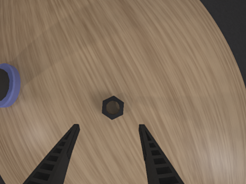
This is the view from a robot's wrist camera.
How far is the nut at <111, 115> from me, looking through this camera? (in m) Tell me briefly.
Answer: 0.198 meters.
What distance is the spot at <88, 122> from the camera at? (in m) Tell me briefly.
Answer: About 0.211 meters.
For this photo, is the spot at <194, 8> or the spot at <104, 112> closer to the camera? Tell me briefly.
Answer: The nearer one is the spot at <104, 112>.
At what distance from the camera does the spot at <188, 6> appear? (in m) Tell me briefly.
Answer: It's 0.245 meters away.
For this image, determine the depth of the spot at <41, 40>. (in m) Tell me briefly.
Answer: That's 0.217 meters.
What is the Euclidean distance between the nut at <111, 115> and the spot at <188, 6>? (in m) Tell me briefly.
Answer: ~0.295 meters
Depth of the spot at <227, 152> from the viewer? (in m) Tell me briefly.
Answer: Depth: 0.225 meters.
